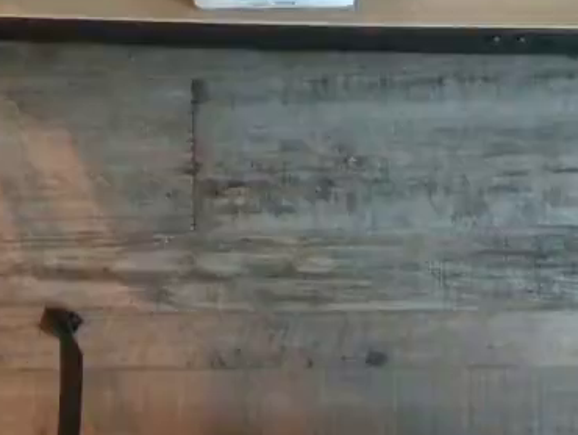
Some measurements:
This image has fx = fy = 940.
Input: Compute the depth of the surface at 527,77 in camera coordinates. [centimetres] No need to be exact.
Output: 82 centimetres
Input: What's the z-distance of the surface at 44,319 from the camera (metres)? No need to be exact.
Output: 0.80 metres
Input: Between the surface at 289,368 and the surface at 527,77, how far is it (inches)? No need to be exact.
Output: 13 inches
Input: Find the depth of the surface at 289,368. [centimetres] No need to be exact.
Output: 80 centimetres
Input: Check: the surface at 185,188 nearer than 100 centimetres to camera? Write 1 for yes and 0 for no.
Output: 1
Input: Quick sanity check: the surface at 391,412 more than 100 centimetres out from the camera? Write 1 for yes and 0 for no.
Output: 0
